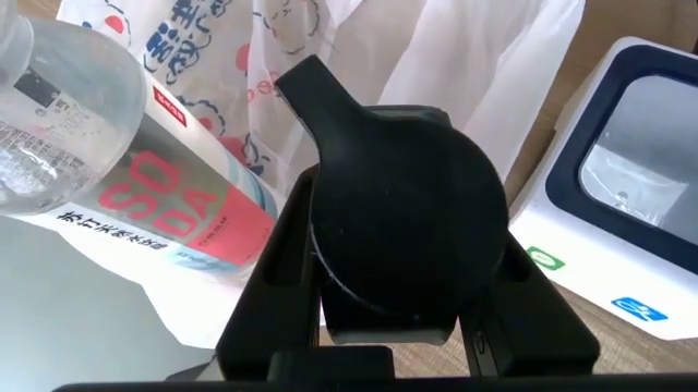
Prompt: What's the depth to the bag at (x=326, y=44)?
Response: 28.4 centimetres

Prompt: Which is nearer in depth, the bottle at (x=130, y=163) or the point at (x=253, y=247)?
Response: The bottle at (x=130, y=163)

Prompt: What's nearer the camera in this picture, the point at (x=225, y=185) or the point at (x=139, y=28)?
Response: The point at (x=225, y=185)

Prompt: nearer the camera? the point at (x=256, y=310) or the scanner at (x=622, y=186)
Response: The point at (x=256, y=310)

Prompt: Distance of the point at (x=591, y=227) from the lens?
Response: 15.5 centimetres

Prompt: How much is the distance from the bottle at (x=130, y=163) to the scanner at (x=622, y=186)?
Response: 18.9 centimetres

